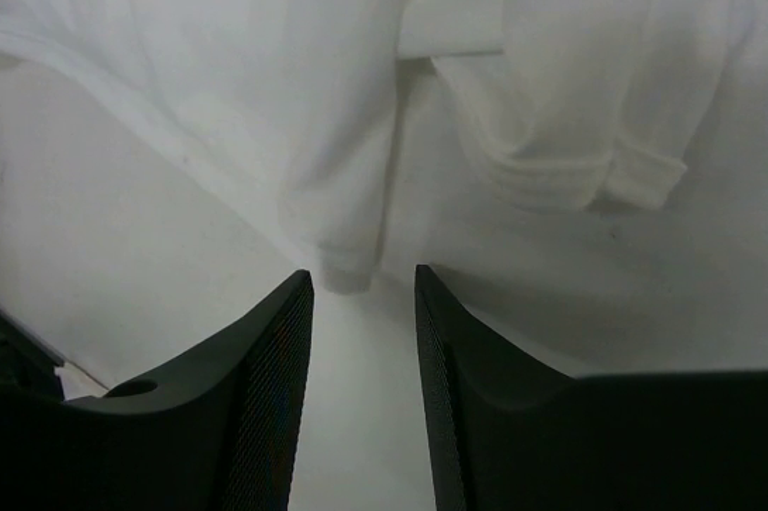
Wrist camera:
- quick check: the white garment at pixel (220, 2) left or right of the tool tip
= left
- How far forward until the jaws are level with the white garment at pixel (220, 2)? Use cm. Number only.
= 6.6
